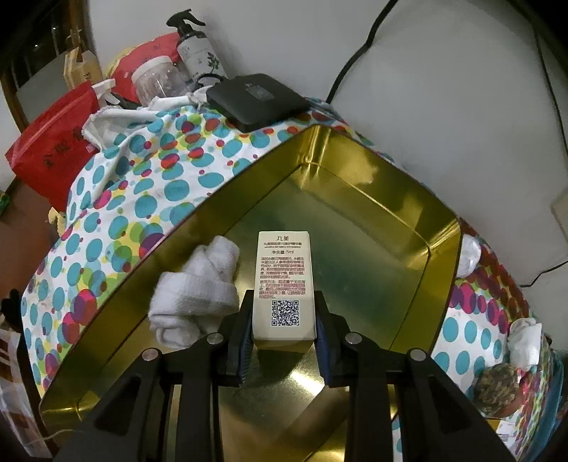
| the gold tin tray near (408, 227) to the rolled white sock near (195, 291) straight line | 18.4 centimetres |
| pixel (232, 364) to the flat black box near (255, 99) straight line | 27.4 centimetres |
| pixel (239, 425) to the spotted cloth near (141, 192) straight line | 21.8 centimetres |
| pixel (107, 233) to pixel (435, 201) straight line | 29.0 centimetres |
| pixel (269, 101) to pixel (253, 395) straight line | 29.9 centimetres |
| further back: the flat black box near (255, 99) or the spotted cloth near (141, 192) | the flat black box |
